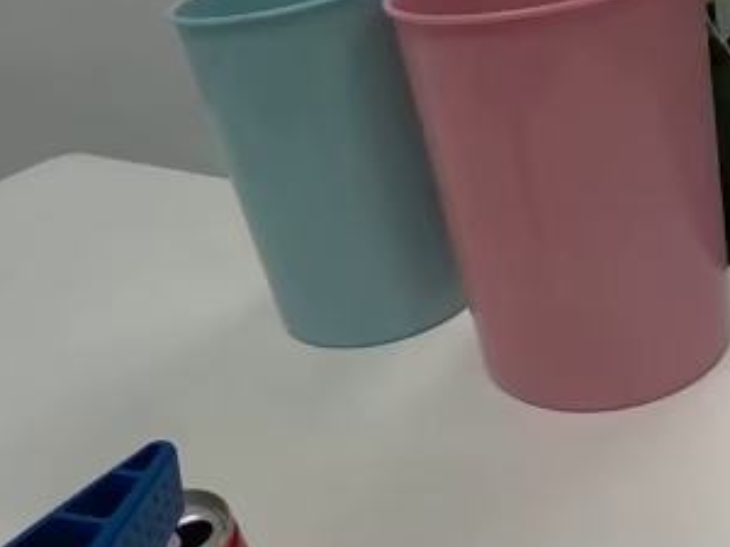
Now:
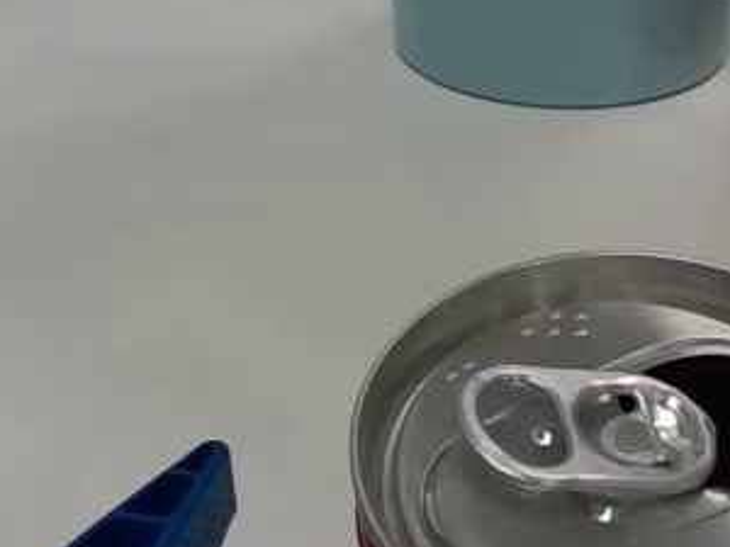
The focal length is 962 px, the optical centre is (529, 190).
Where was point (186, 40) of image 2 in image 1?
[156, 328]
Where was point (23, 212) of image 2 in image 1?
[55, 464]
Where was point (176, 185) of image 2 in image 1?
[138, 434]
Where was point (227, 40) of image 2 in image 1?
[181, 324]
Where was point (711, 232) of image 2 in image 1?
[422, 421]
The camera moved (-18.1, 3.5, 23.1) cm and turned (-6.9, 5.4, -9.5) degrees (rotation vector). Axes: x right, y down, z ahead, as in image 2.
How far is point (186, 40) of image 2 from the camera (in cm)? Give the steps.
Match in image 1: (156, 328)
Lens distortion: small
With the camera's turn undone = (156, 328) rotated by (6.9, -5.4, 9.5) degrees = (42, 142)
Disparity in x = 42 - 186 = -144 px
Pixels from centre = 42 - 529 = -487 px
Depth = (focal length * move right - pixels from centre * move ahead) / disparity = (962 * (-18.1) - (-487) * 23.1) / (-144) = (-17412.2 - (-11249.7)) / (-144) = -6162.5 / (-144) = 42.8 cm
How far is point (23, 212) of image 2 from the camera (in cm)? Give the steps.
Match in image 1: (55, 464)
Lens distortion: small
With the camera's turn undone = (55, 464) rotated by (6.9, -5.4, 9.5) degrees = (-82, 263)
Disparity in x = -82 - 23 = -105 px
Pixels from centre = -82 - 529 = -611 px
Depth = (focal length * move right - pixels from centre * move ahead) / disparity = (962 * (-18.1) - (-611) * 23.1) / (-105) = (-17412.2 - (-14114.1)) / (-105) = -3298.1 / (-105) = 31.4 cm
